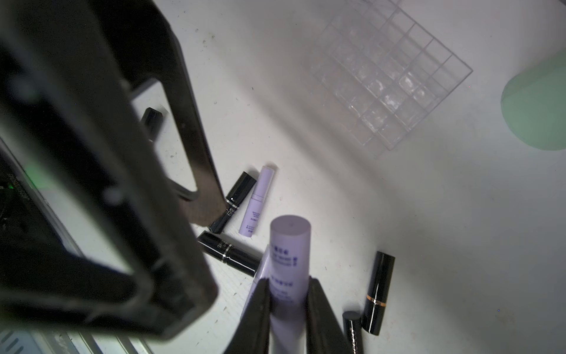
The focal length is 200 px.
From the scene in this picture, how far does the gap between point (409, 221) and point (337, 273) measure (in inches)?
4.17

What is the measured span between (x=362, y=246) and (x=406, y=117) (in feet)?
0.551

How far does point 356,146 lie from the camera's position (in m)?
0.260

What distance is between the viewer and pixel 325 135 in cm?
26.4

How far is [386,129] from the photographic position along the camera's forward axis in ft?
0.857

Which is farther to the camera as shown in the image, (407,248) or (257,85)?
(257,85)

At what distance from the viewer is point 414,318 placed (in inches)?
8.90

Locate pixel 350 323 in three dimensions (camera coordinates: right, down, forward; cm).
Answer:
(6.9, 14.6, 21.1)

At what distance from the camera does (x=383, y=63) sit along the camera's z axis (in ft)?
0.909

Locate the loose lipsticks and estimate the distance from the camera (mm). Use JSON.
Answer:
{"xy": [256, 198], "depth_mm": 237}

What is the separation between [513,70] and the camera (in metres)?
0.273

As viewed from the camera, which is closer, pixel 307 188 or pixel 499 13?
pixel 307 188

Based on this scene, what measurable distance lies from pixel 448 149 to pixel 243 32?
32.0 cm

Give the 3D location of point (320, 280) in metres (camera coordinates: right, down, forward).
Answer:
(0.042, 0.116, 0.235)

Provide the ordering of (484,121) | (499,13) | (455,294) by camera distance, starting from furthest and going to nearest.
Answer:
1. (499,13)
2. (484,121)
3. (455,294)

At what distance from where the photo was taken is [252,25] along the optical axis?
293 millimetres

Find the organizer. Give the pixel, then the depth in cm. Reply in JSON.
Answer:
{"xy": [395, 80], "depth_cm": 27.3}

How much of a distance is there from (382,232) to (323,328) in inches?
8.17

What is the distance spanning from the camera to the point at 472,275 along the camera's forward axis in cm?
23.2
